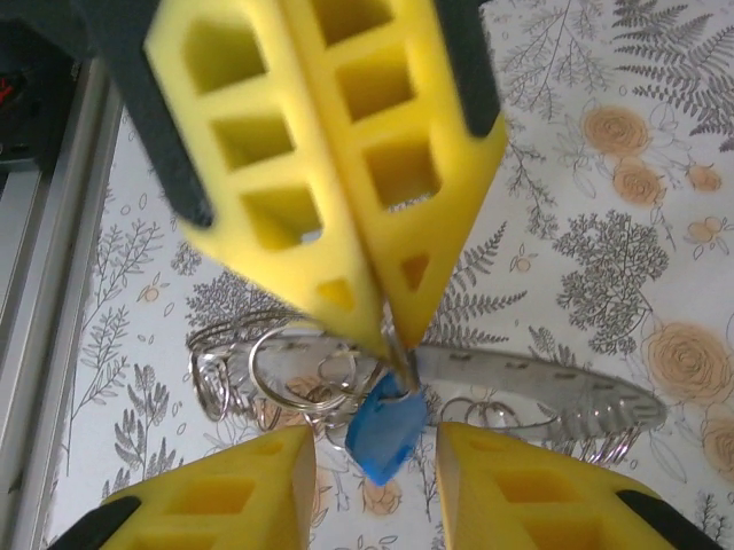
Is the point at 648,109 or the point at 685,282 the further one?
the point at 648,109

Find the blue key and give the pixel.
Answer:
(383,430)

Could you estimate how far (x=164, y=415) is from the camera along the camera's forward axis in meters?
0.22

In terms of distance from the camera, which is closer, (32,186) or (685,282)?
(685,282)

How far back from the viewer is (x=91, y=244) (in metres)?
0.26

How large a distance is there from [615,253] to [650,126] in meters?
0.10

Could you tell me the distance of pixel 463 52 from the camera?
0.204ft

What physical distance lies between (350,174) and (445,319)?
17.5cm

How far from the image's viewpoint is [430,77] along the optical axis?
6.3 cm

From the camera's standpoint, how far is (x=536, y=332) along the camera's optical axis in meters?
0.23

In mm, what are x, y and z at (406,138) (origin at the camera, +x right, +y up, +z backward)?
(5, 20, -65)

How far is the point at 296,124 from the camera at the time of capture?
0.06m

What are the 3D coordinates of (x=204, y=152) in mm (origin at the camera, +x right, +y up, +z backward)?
(-24, 18, -65)

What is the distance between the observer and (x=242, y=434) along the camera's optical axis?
8.34 inches

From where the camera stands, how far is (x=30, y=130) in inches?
11.46

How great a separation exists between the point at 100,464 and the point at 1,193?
0.19m

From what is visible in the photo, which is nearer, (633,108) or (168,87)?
(168,87)

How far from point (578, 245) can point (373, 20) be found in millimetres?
216
